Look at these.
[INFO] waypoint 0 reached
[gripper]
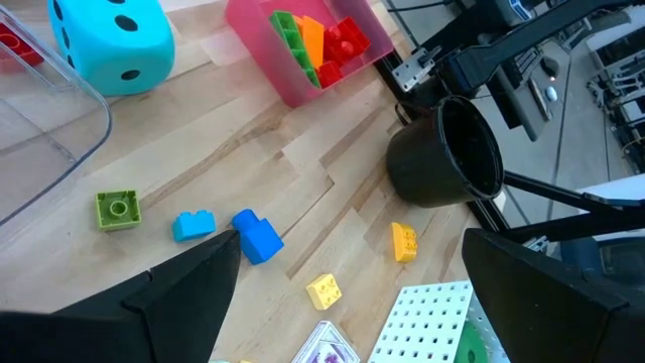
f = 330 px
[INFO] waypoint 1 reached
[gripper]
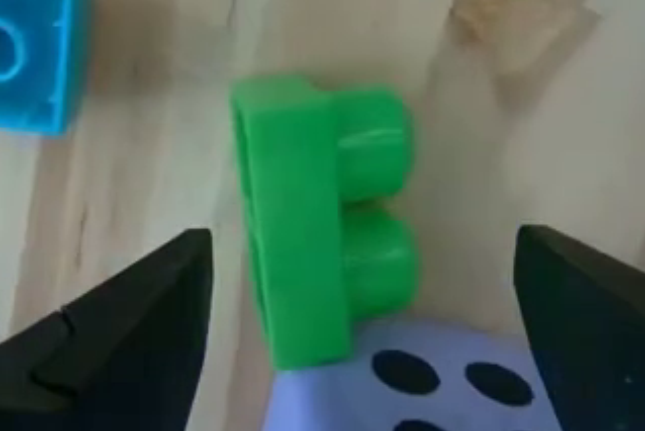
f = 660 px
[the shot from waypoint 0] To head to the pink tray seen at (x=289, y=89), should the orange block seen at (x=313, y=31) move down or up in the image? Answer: Down
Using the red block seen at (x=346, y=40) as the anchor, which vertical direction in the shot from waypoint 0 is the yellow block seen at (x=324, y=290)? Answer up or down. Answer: Down
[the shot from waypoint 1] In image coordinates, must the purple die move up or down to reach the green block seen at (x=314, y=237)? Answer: Up
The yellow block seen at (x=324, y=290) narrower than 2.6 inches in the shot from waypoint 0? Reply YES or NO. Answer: YES
